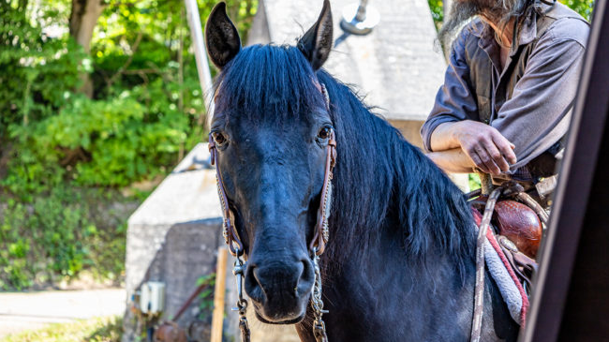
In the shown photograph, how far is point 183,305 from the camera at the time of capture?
682cm

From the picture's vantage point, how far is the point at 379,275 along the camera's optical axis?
185 cm

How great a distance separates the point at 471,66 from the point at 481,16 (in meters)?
0.22

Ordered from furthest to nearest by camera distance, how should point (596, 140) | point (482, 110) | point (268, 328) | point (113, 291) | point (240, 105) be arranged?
1. point (113, 291)
2. point (482, 110)
3. point (268, 328)
4. point (240, 105)
5. point (596, 140)

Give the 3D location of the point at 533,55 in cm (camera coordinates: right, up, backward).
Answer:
(79, 40, -216)

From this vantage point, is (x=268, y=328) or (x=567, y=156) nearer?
(x=567, y=156)

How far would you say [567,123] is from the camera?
2.16 metres

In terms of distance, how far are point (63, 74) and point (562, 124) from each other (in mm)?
11552

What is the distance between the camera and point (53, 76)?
12.2m

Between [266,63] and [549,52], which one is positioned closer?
[266,63]

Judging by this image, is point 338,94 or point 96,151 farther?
point 96,151

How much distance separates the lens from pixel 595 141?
61cm

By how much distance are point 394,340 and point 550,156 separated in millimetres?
926

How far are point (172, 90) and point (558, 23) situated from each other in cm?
1104

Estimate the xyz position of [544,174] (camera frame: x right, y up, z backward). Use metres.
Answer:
(0.88, -0.01, -2.30)

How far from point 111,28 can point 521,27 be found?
40.8 ft

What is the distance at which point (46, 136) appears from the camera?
38.4ft

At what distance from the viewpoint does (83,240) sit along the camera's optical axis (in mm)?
12065

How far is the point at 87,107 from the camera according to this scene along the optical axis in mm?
11575

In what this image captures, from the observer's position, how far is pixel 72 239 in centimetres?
1193

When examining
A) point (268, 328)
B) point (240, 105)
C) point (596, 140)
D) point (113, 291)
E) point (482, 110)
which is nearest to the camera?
point (596, 140)

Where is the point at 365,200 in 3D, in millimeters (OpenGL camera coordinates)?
(179, -87, -1835)

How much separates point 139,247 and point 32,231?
5.85 metres
